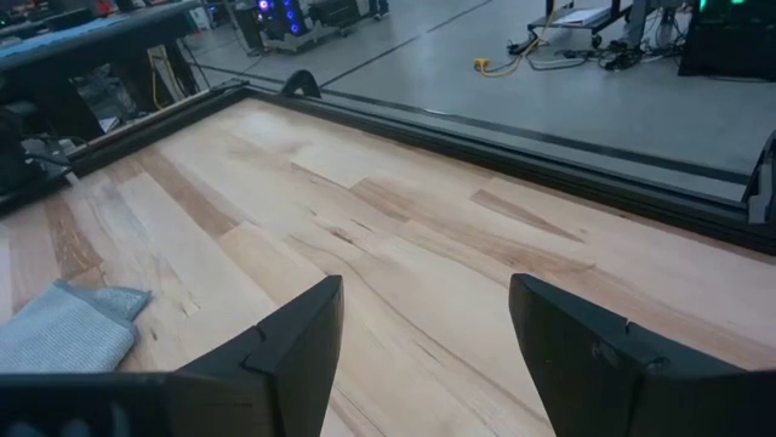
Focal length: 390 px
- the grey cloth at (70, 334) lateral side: left
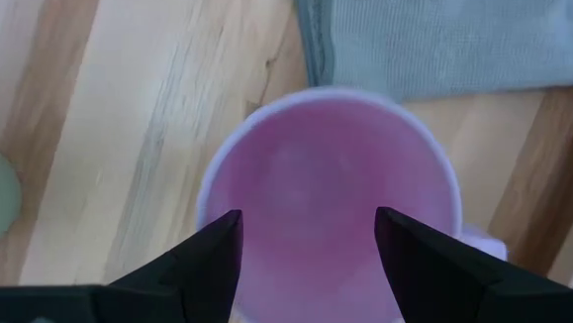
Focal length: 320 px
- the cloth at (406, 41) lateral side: right
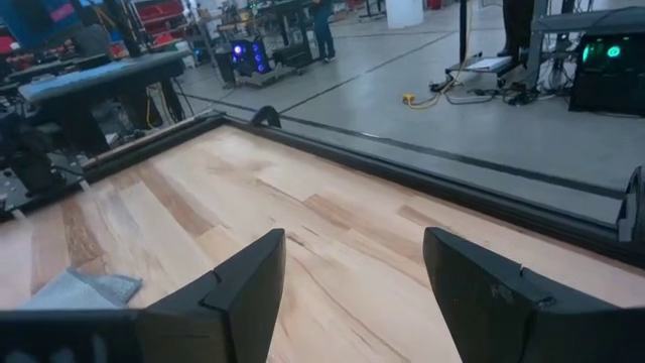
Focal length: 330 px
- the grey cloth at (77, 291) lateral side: left
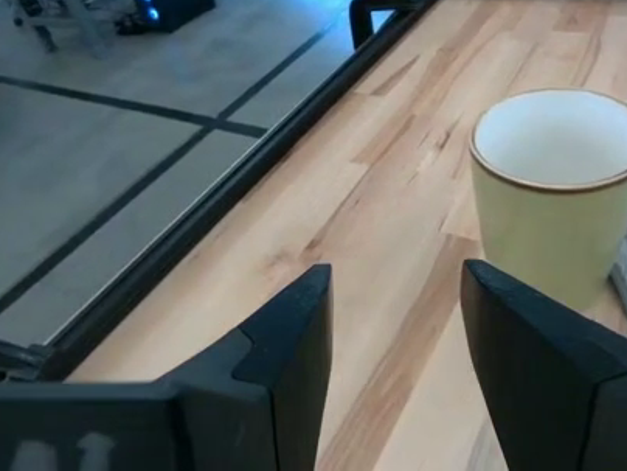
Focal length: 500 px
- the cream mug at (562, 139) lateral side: right
